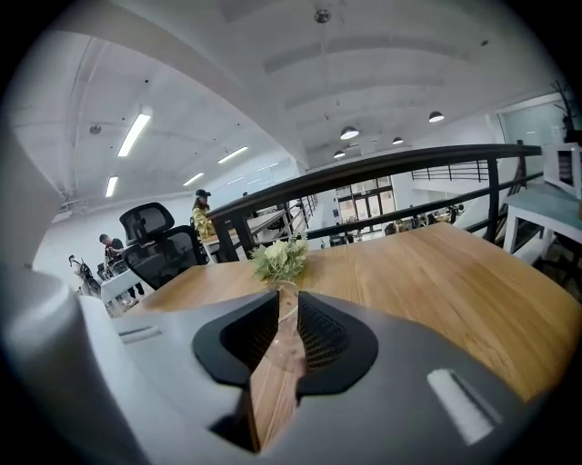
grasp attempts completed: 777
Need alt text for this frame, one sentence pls Wide-angle gripper view of a wooden tabletop with a small bunch of flowers, in a bright white open-plan space with black railings.
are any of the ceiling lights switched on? Yes, several are lit.
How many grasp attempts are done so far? 777 grasp attempts
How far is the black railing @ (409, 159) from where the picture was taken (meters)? 0.40 m
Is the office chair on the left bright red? No, the office chair is black.
